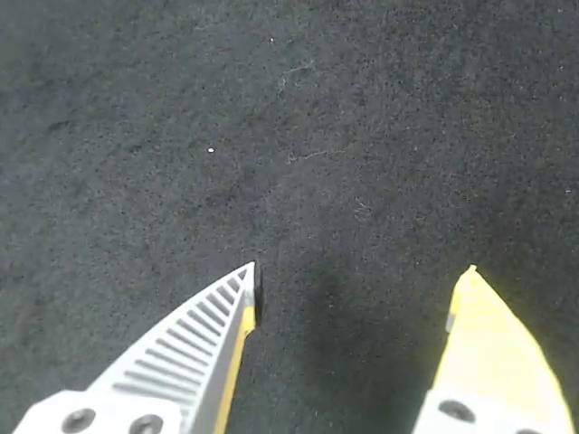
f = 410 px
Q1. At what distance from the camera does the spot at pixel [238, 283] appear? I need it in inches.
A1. 5 inches

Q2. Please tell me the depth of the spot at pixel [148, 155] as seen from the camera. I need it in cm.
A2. 16 centimetres

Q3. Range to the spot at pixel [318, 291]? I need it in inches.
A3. 6 inches

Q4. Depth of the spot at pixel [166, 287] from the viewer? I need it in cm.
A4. 16 centimetres

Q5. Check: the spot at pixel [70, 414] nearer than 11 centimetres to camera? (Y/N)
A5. Y

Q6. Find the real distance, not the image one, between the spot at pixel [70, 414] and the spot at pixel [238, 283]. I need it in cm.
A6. 5 centimetres

